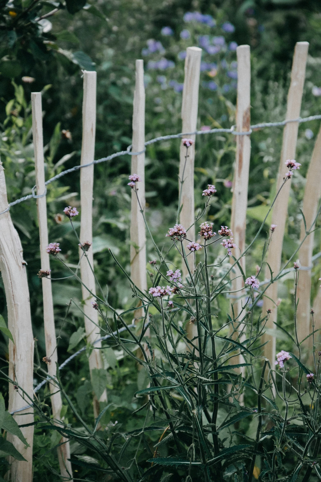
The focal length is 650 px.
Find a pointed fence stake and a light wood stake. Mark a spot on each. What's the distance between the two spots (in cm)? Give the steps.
Pointed fence stake: pixel (89, 229), depth ≈ 164.4 cm
Light wood stake: pixel (45, 283), depth ≈ 156.8 cm
Gap in the image plane ≈ 16.1 cm
Depth gap = 164.4 - 156.8 = 7.6 cm
Total distance = √(gap in the image plane² + depth gap²) = √(16.1² + 7.6²) = 17.8 cm
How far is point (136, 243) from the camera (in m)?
1.735
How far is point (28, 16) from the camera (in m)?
1.715
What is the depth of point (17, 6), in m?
1.744
